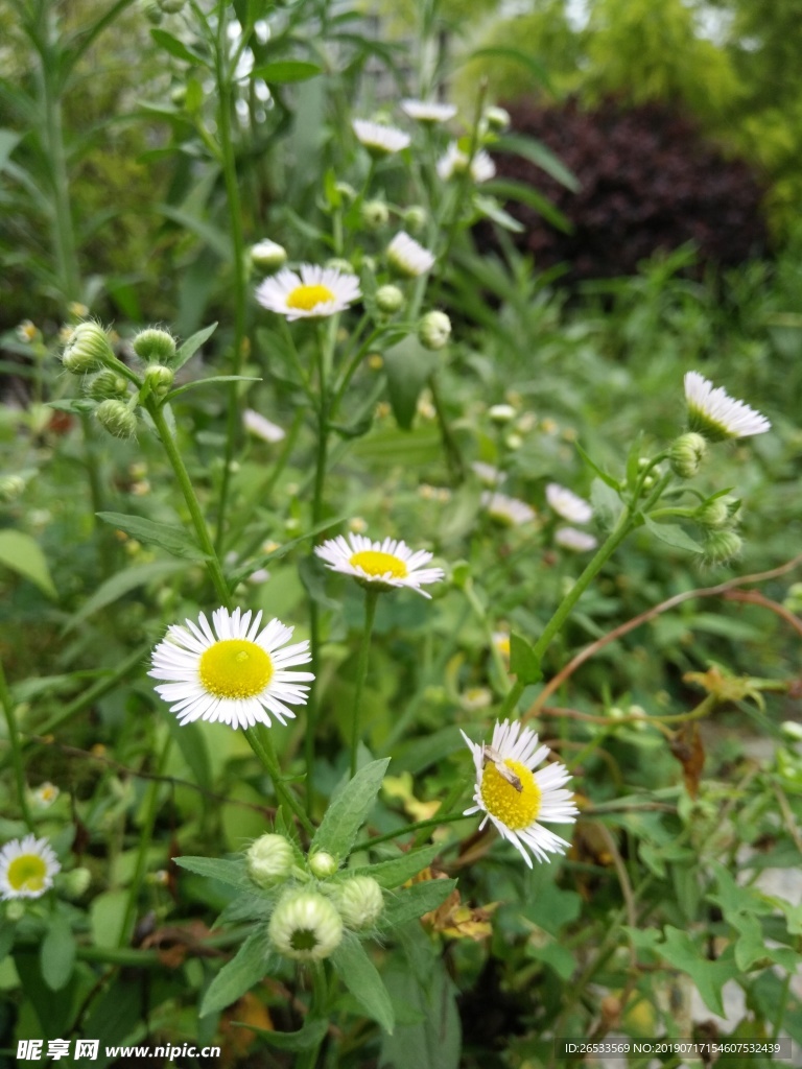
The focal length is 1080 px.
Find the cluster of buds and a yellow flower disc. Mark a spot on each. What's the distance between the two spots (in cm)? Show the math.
Cluster of buds: at (311, 898), depth: about 12.1 cm
Yellow flower disc: at (235, 668), depth: about 14.0 cm
Gap in the image plane: about 2.6 cm
Depth gap = 14.0 - 12.1 = 1.9 cm
Total distance = sqrt(gap in the image plane^2 + depth gap^2) = sqrt(2.6^2 + 1.9^2) = 3.2 cm
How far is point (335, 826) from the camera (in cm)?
13.1
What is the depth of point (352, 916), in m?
0.123
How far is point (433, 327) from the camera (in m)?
0.177
